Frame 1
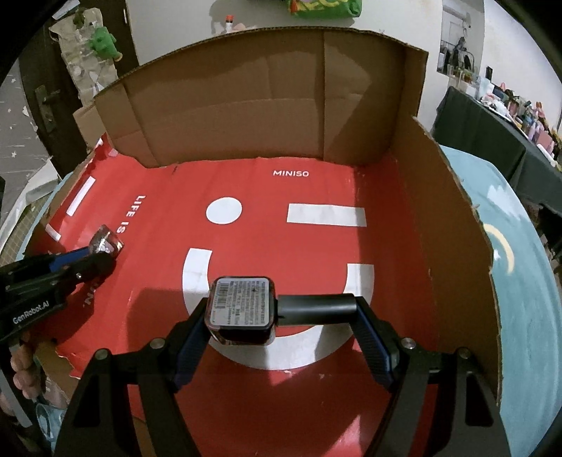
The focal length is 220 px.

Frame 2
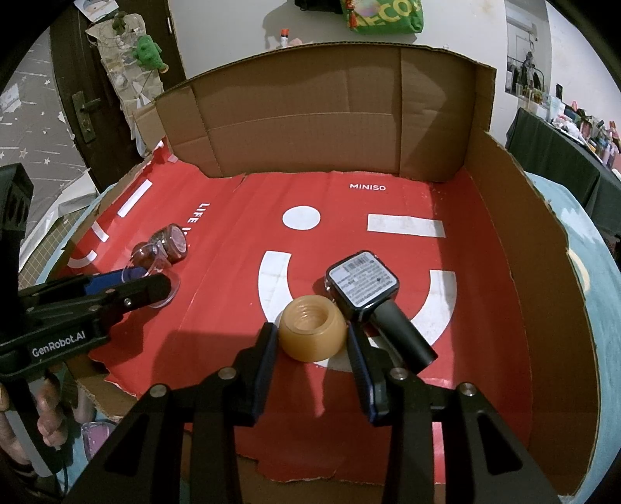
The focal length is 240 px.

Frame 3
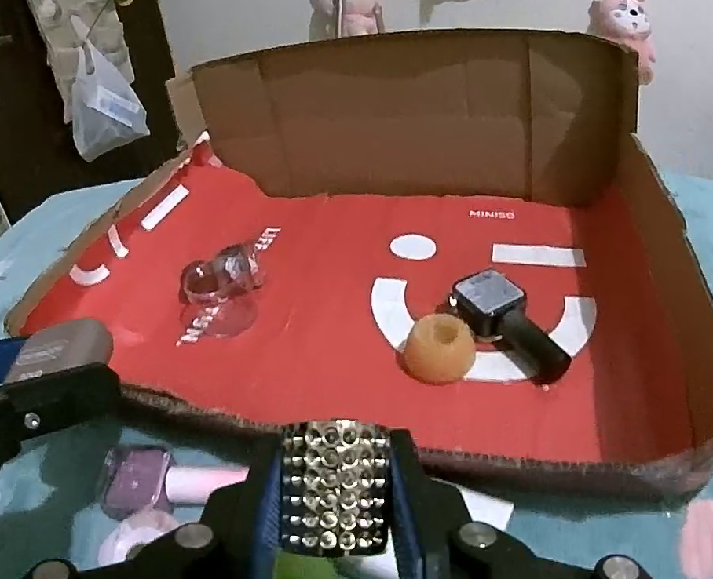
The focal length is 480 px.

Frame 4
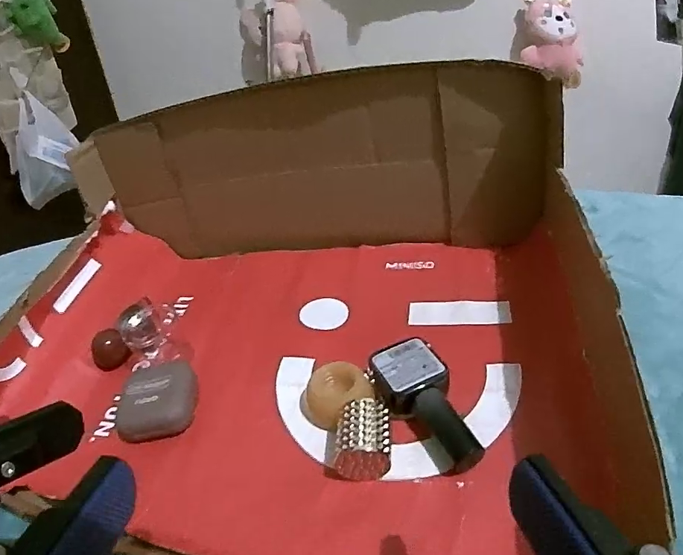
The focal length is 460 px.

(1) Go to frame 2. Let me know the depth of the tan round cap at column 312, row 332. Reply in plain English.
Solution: Approximately 10.6cm.
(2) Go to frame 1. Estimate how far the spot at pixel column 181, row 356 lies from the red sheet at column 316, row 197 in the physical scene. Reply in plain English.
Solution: approx 16.0cm
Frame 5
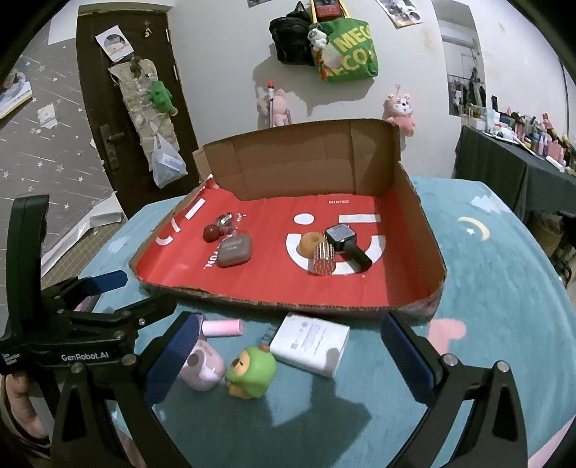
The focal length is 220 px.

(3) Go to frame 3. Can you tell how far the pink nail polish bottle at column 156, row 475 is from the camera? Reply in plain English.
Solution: Estimated at 18.9cm.
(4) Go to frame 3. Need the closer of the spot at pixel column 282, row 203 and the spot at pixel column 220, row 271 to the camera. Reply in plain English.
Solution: That would be the spot at pixel column 220, row 271.
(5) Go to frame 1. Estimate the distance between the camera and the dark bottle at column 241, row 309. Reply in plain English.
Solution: Estimated at 9.7cm.
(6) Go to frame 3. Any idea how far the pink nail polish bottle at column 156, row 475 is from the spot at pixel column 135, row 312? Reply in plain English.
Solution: They're about 14.3cm apart.
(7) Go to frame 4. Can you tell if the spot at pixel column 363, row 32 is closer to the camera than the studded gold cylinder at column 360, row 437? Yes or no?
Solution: no
